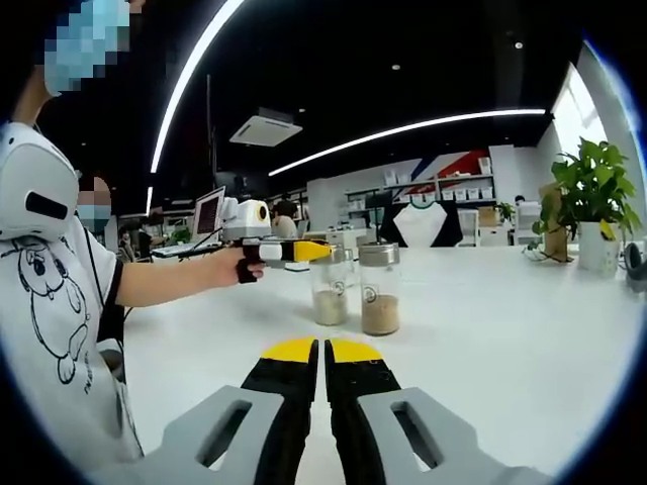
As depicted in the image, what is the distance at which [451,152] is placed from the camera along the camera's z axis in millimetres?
4121

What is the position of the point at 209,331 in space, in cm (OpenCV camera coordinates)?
(-18.4, 14.9, 29.7)

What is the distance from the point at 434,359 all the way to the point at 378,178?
211.90 inches

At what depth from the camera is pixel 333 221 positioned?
5.482m

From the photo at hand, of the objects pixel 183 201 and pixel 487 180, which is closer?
pixel 487 180

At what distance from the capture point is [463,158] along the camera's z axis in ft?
12.887

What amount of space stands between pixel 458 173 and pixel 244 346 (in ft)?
17.470

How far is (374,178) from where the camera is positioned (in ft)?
16.840

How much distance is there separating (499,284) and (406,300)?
0.233 metres

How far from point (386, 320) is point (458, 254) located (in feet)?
2.225

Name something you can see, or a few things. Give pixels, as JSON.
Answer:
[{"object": "potted plant", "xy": [591, 192]}, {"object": "white table", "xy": [505, 334]}, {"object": "white shirt", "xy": [52, 294]}]

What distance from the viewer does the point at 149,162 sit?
3192mm

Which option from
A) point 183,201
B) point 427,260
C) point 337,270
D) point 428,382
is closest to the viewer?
point 428,382

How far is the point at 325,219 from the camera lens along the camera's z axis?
5.538 meters

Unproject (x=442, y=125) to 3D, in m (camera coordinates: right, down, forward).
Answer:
(2.606, -2.509, 3.554)

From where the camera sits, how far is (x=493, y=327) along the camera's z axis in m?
0.203

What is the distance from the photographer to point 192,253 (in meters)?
0.705

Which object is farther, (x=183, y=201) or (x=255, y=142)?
(x=183, y=201)
